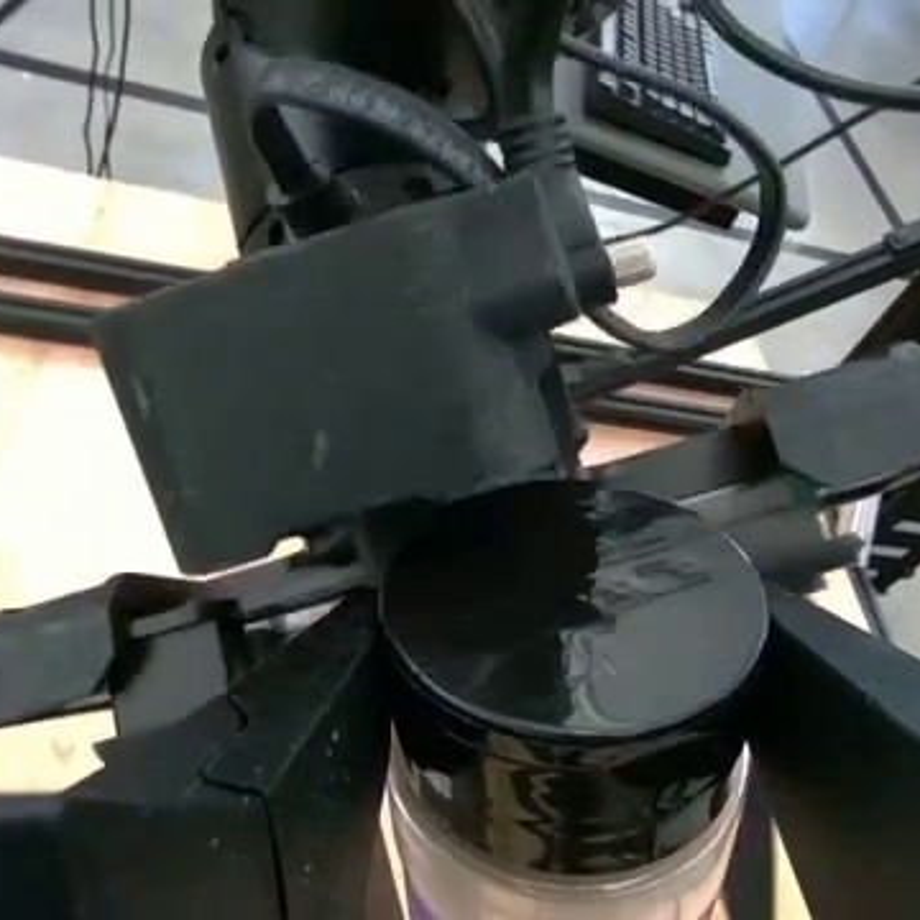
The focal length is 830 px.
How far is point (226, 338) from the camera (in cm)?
9.6
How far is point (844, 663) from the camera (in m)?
0.079
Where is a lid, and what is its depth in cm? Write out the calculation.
Location: (571, 599)
Endpoints: (520, 863), (600, 486)
Span in the image = √((600 − 520)² + (863 − 486)²) = 385 px
Actual span ≈ 4.5 cm
Depth = focal length × actual span / span in the image = 830 × 4.5 / 385 = 9.7 cm
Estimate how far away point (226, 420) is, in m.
0.097
